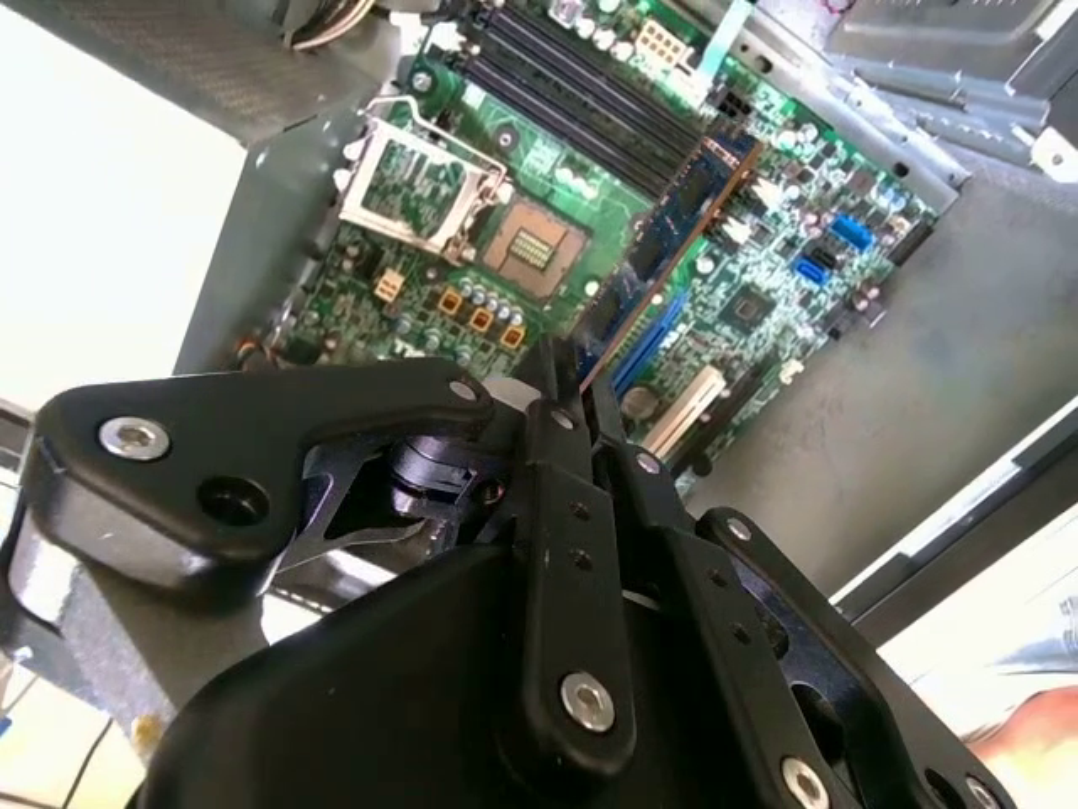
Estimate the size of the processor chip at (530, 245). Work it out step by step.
Physical span: about 4.0 cm
Edge pixels: (500, 226), (568, 270)
Span in pixels = sqrt((568 - 500)^2 + (270 - 226)^2) = 81 px
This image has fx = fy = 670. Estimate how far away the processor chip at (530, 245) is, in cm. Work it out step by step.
Depth = focal length * physical span / span in pixels = 670 * 4.0 / 81 = 33.1 cm
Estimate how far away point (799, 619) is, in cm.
10.0
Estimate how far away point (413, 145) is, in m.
0.29
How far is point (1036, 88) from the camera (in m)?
0.17
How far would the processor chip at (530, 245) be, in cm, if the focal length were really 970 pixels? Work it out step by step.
Depth = focal length * physical span / span in pixels = 970 * 4.0 / 81 = 47.9 cm
